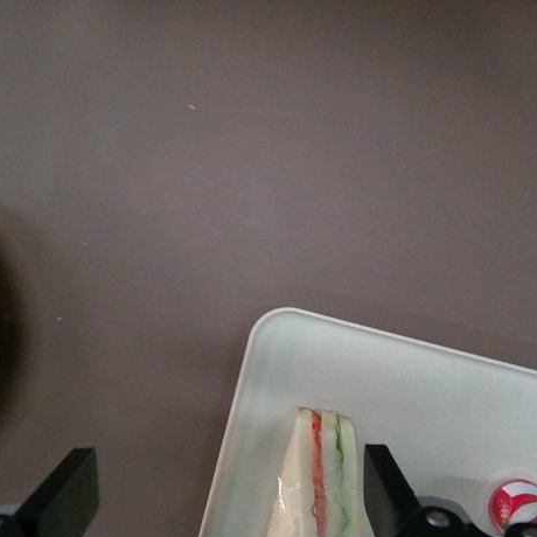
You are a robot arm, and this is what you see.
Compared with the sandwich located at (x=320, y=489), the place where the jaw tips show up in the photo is higher.
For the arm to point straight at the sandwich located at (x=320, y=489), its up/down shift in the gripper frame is 12.8 centimetres down.
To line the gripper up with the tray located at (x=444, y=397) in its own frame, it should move 16.6 centimetres to the right and 7.5 centimetres down.
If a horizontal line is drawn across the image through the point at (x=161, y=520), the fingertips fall above it.
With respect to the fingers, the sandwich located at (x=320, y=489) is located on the right.
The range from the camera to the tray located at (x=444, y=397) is 37.8 centimetres.
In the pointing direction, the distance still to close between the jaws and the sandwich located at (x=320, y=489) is 15.7 centimetres.
